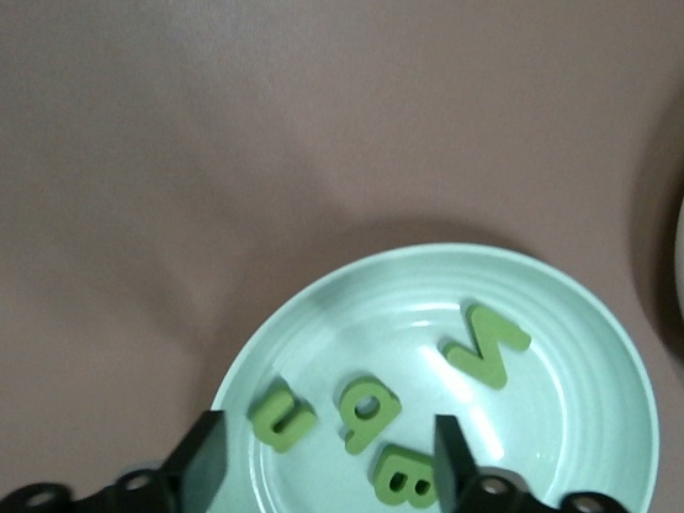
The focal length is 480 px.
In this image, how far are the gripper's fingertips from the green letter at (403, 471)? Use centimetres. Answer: The gap is 6.6 cm.
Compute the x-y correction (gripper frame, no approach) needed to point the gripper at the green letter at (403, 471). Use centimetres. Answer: It's 3.0 cm right and 3.4 cm down.
